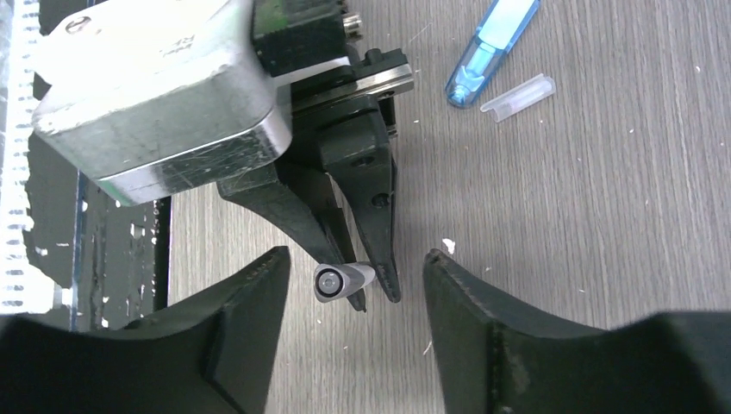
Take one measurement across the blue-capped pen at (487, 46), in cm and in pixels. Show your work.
True size ≈ 2.4 cm
Edges: (472, 37), (504, 57)
Size in the image = sqrt((504 - 472)^2 + (57 - 37)^2) = 38 px
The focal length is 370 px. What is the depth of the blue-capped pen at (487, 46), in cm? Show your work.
Distance from the camera = focal length * true size / size in the image = 370 * 2.4 / 38 = 23.4 cm
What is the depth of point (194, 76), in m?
0.060
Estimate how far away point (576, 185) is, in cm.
22.7
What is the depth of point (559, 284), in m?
0.223
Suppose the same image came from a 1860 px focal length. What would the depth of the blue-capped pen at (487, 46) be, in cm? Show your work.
Distance from the camera = focal length * true size / size in the image = 1860 * 2.4 / 38 = 117.5 cm
